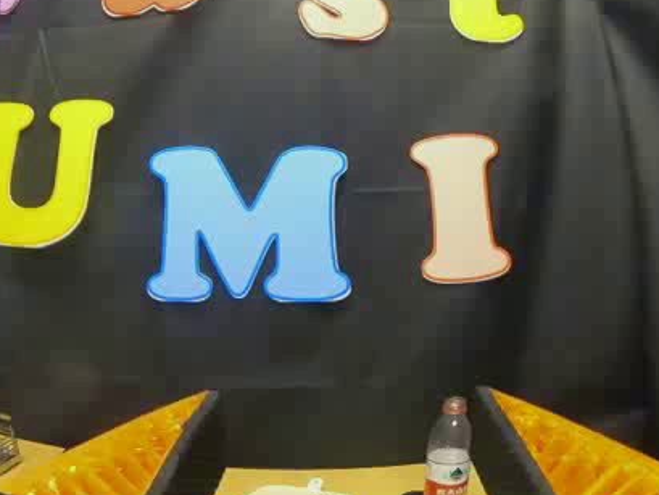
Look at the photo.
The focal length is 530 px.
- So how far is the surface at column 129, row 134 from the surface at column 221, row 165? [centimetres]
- ~19.2 centimeters.
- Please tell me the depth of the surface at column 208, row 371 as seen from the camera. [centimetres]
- ~87.0 centimeters.
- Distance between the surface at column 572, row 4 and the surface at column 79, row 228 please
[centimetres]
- ~116.6 centimeters.
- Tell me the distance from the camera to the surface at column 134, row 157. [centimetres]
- ~89.1 centimeters.
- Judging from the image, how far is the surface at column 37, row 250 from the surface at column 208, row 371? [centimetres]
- ~40.1 centimeters.
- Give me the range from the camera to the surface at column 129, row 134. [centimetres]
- ~89.5 centimeters.
